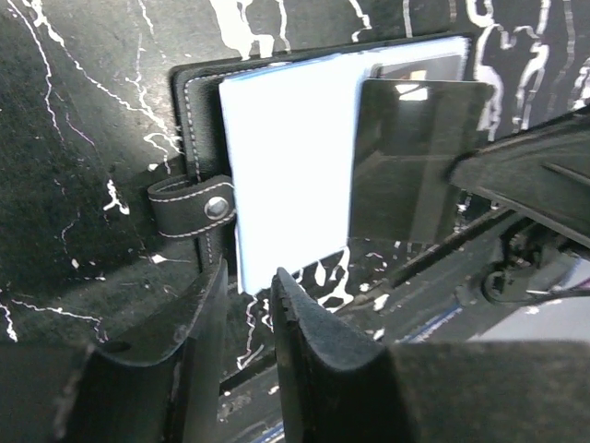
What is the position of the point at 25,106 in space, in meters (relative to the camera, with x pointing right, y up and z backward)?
(-0.089, 0.038, -0.122)

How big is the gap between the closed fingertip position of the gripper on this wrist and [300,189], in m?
0.05

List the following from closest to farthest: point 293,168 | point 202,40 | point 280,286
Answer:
point 280,286
point 202,40
point 293,168

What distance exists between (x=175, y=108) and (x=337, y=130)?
7.2 cm

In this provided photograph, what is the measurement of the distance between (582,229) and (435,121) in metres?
0.08

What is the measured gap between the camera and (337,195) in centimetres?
19.8

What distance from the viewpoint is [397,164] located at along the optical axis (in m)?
0.20

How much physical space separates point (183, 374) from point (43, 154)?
0.11 metres

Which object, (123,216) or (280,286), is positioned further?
(123,216)

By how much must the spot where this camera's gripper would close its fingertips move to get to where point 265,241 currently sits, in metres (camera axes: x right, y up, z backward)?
(0.005, 0.010, -0.033)

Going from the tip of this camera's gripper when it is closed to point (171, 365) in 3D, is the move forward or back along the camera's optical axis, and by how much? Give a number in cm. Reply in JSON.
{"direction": "back", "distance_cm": 9.1}

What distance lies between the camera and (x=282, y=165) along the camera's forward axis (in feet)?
0.56

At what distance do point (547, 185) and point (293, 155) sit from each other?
0.11 meters

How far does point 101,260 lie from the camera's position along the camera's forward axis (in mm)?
159

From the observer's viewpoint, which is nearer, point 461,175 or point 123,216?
point 123,216

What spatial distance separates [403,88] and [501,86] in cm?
11.3

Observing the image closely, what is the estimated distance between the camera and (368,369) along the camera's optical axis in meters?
0.04

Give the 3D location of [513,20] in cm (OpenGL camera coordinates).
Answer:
(12.1, 11.2, -23.6)

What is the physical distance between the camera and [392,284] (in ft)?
0.94

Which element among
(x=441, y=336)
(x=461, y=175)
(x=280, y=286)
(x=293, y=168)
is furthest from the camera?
(x=441, y=336)

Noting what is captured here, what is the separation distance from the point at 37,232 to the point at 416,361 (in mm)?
151

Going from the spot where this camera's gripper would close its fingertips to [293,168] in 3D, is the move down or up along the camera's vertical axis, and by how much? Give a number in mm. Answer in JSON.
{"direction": "up", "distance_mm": 42}

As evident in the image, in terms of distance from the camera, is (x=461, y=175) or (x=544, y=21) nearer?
(x=461, y=175)

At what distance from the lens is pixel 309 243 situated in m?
0.20

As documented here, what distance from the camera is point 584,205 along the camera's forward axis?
183 mm

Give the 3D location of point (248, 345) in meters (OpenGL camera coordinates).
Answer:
(-0.027, -0.072, -0.230)

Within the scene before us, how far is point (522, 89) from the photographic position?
267 mm
